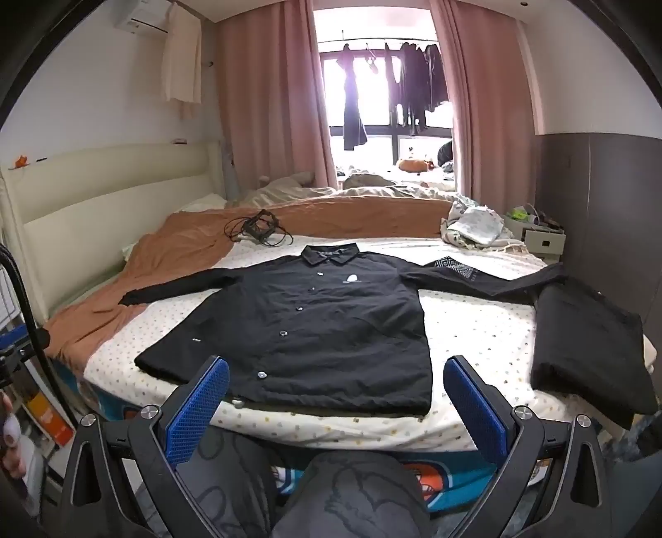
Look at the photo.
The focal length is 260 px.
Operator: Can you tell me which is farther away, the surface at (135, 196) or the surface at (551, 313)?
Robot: the surface at (135, 196)
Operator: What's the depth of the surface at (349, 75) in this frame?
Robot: approximately 1670 millimeters
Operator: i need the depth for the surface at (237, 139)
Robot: approximately 1671 millimeters
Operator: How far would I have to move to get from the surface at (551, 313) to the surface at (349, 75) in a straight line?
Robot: approximately 2316 millimeters
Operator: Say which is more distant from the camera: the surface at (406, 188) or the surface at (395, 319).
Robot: the surface at (406, 188)
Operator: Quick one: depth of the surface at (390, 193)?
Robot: approximately 1157 millimeters
